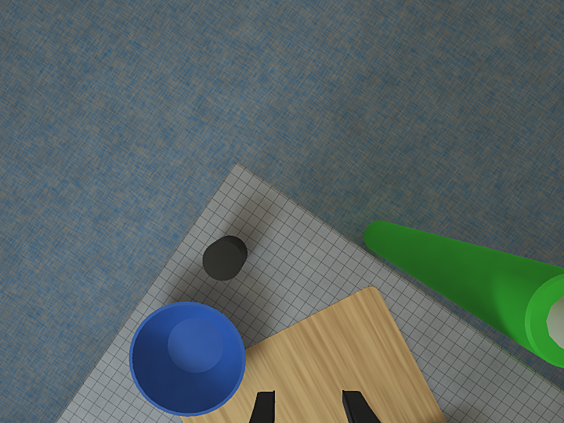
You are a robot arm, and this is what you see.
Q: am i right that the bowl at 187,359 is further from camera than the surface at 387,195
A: Nope.
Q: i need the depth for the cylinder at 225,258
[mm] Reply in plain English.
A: The range from the camera to the cylinder at 225,258 is 319 millimeters.
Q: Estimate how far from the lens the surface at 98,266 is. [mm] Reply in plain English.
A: From the lens, the surface at 98,266 is about 1048 millimeters away.
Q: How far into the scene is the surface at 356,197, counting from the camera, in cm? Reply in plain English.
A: Looking through the camera, the surface at 356,197 is about 103.4 centimeters away.
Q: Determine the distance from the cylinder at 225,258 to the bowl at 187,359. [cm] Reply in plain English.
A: The cylinder at 225,258 and the bowl at 187,359 are 11.9 centimeters apart.
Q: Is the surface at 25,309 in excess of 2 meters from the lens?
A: Nope.
